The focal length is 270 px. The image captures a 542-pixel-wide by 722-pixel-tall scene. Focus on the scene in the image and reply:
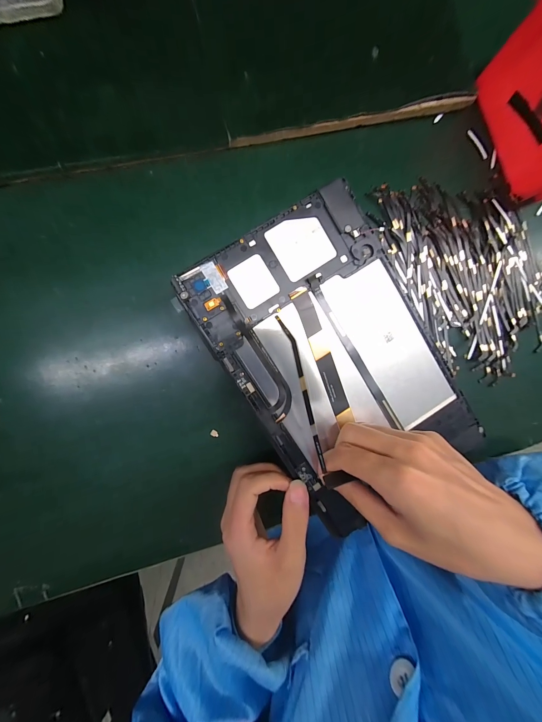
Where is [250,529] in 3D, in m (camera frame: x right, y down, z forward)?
(-0.015, 0.124, 0.196)

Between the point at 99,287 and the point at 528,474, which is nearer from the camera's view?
the point at 528,474

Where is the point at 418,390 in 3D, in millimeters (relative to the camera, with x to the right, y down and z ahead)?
(119, 24, 216)

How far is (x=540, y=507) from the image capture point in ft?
0.508

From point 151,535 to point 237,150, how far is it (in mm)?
367

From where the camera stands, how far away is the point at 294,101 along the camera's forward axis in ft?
0.774

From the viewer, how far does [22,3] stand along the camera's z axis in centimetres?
20.2

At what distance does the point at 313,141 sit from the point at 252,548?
1.129ft

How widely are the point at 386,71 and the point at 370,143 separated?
60 millimetres

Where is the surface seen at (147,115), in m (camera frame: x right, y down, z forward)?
(-0.104, -0.207, 0.224)

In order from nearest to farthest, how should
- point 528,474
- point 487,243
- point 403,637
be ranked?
point 528,474, point 403,637, point 487,243

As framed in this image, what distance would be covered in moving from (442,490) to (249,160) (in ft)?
0.962

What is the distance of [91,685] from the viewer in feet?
1.153

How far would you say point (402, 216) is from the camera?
0.257m

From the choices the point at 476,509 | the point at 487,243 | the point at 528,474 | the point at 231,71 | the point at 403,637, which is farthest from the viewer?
the point at 487,243

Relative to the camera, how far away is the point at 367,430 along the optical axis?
0.604 feet

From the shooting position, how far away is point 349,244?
0.658 feet

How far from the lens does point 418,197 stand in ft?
0.857

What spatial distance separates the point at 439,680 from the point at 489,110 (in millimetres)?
475

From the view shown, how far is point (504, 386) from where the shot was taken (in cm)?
27.9

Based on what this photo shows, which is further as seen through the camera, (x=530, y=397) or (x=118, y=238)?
(x=530, y=397)

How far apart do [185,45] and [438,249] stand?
0.951 ft

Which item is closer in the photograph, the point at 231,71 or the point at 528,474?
the point at 528,474
